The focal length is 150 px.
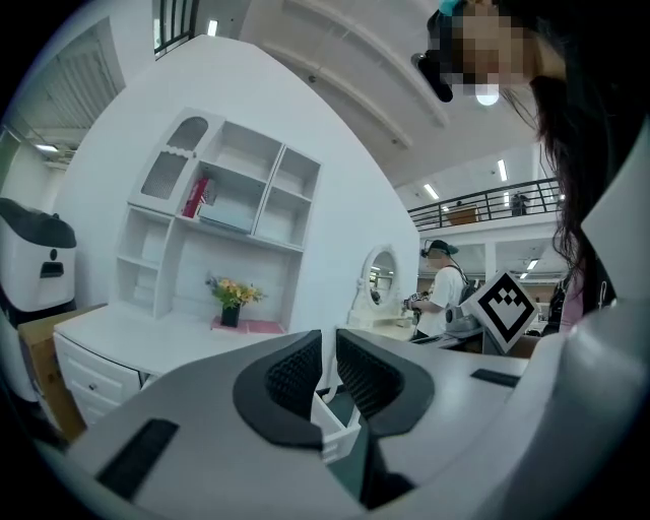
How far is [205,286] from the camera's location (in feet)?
2.481

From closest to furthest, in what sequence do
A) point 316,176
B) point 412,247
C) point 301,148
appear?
point 316,176 < point 301,148 < point 412,247

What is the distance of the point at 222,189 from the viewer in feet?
2.672

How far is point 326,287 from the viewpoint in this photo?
121.0 cm

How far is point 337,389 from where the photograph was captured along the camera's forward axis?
1.144 metres

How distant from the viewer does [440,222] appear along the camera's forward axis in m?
3.612

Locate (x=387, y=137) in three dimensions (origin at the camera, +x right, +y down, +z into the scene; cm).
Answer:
(195.4, -386.3, 401.4)

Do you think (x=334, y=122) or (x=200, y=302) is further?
(x=334, y=122)

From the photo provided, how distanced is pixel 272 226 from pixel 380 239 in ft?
3.692

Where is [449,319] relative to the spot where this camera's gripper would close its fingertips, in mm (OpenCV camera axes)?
(145, 24, 44)

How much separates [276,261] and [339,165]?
1.073m

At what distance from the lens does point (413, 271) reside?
199.6cm

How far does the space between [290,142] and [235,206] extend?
71.0 cm

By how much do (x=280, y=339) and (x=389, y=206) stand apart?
1945 mm

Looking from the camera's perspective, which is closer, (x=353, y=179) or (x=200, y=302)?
(x=200, y=302)

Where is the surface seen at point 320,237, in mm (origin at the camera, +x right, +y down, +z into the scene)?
(-49, -159, 1192)

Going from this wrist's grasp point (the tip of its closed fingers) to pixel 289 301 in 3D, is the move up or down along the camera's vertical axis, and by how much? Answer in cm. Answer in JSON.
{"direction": "down", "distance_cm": 20.8}

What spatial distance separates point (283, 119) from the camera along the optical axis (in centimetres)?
103.1

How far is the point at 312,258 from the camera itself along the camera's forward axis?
114.6 centimetres

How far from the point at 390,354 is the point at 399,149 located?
5994 mm

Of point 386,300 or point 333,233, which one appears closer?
point 333,233

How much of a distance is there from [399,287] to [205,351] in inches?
71.80

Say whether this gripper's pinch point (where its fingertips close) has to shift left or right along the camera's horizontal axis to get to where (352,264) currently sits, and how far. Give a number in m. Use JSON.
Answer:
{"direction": "right", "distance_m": 0.229}

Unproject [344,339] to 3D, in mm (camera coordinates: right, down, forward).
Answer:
(12, 55, 95)

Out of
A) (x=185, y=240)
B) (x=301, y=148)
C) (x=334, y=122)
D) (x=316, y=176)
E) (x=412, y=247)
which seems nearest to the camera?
(x=185, y=240)

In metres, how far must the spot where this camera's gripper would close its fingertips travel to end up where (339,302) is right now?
1.222

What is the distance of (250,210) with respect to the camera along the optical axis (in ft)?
2.987
